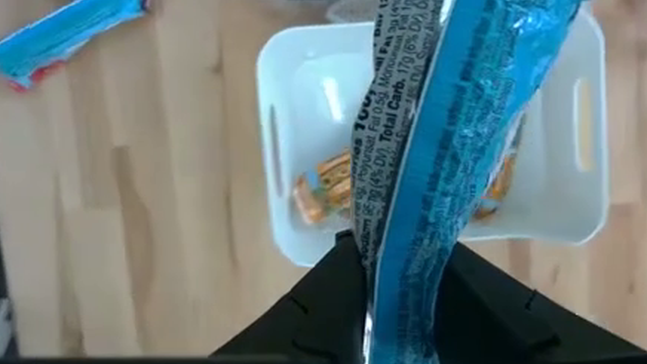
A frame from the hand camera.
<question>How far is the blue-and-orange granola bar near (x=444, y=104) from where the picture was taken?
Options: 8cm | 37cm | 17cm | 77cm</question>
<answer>8cm</answer>
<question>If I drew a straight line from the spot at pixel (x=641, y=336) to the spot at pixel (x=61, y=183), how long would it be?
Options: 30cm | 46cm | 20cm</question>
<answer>46cm</answer>
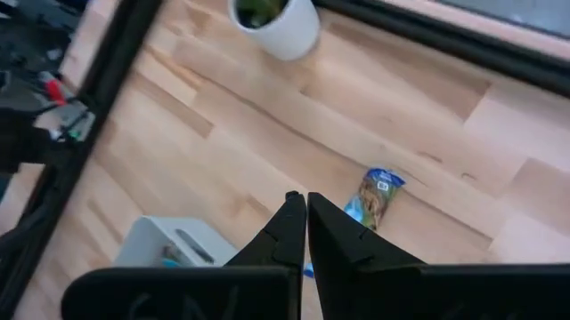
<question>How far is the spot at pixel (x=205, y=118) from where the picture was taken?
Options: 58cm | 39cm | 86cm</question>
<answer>39cm</answer>
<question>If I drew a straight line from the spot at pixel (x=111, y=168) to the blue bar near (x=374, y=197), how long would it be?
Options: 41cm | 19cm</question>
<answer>41cm</answer>
